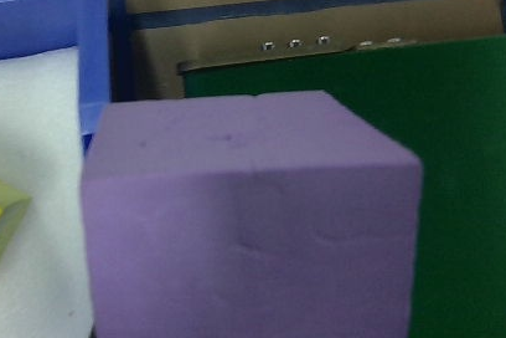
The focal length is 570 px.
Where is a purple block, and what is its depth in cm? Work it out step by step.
Pixel: (251, 221)
Opposite edges: (87, 249), (413, 249)
Size in the image = 413 − 87 = 326 px
Actual size ≈ 5.6 cm
Distance from the camera = focal length × actual size / size in the image = 570 × 5.6 / 326 = 9.8 cm
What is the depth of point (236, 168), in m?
0.10
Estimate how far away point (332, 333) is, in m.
0.10
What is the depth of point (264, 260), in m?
0.10
